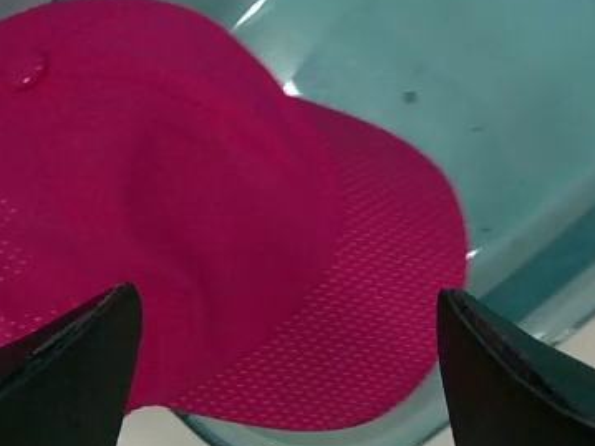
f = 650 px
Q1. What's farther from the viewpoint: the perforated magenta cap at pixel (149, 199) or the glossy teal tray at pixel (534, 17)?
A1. The glossy teal tray

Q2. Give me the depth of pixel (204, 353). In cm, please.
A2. 26.5 centimeters

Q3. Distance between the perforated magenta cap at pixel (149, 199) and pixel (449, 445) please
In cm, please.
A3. 24.0 centimeters

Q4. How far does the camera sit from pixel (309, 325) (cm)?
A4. 28.1 centimeters

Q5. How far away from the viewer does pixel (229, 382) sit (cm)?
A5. 27.6 centimeters

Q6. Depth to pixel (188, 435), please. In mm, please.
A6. 367 millimeters

